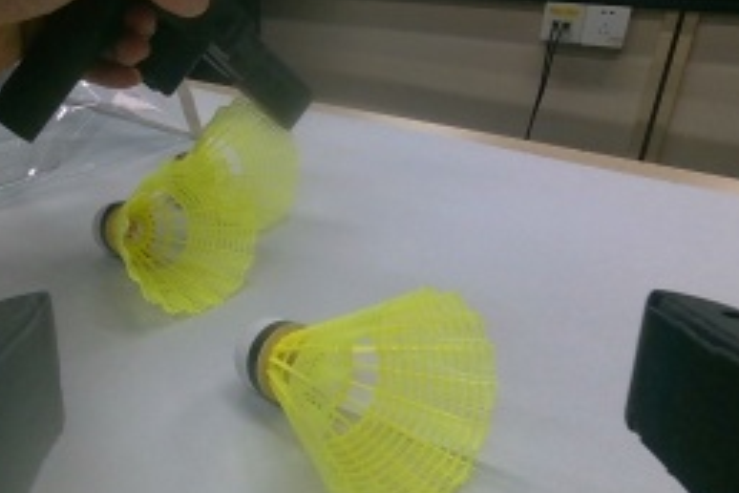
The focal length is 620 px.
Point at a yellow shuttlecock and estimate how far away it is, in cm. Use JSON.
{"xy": [376, 376], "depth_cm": 21.6}
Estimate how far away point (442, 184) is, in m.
0.39
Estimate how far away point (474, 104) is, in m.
1.58
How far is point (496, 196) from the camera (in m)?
0.37
